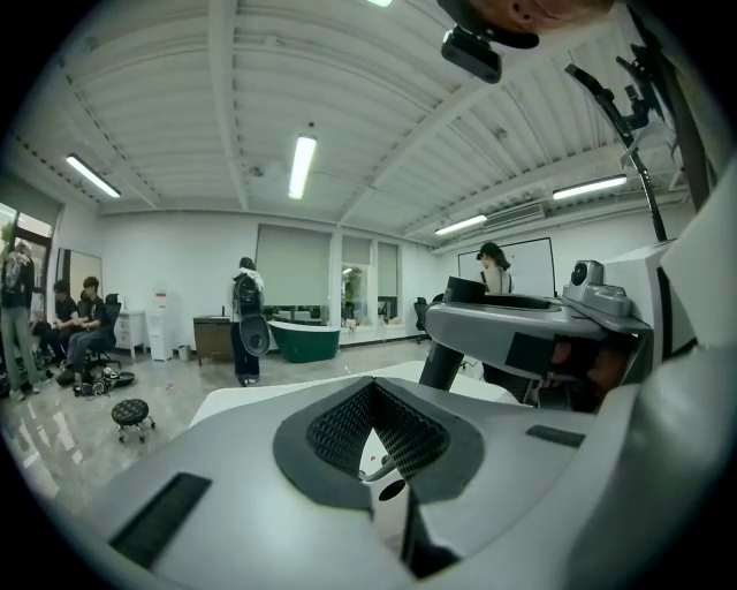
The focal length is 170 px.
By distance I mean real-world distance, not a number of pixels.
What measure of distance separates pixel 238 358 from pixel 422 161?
3568 mm

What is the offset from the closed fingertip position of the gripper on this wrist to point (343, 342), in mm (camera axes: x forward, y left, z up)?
(3675, 643, -1048)

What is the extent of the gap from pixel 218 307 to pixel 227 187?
2119 millimetres

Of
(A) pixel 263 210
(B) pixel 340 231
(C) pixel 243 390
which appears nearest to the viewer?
(C) pixel 243 390

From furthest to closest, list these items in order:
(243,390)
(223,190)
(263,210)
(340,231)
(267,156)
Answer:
(340,231)
(263,210)
(223,190)
(267,156)
(243,390)

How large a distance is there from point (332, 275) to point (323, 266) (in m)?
0.29

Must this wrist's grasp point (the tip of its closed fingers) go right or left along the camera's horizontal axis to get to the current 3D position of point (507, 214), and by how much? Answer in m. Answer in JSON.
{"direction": "right", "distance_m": 2.732}

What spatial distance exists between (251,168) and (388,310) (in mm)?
4051

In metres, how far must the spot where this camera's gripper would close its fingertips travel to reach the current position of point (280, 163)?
2.51

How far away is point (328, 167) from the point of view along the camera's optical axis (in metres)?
2.13

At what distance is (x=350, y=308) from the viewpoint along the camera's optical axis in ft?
13.30

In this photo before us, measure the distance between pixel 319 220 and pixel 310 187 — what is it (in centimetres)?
87.3

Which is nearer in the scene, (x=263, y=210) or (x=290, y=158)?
(x=290, y=158)

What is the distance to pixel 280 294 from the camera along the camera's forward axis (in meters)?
3.30

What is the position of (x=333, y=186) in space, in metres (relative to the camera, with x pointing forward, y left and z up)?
(2.582, 0.641, 1.777)

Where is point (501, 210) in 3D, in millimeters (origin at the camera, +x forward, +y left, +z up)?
(2909, -2657, 1716)

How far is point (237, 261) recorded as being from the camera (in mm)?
2822

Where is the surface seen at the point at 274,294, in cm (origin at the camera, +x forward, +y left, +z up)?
(324.0, 195.9, -1.7)

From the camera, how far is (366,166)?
2.14 metres

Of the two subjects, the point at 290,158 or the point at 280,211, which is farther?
the point at 280,211

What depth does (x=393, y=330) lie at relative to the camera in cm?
447.8

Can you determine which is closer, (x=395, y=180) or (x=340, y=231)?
(x=395, y=180)

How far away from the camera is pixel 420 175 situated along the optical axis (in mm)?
2297

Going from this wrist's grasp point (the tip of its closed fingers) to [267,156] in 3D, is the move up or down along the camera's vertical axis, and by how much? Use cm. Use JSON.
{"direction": "up", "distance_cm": 185.0}

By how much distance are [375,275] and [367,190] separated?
2.18m

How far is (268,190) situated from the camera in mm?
2490

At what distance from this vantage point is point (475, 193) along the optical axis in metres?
2.57
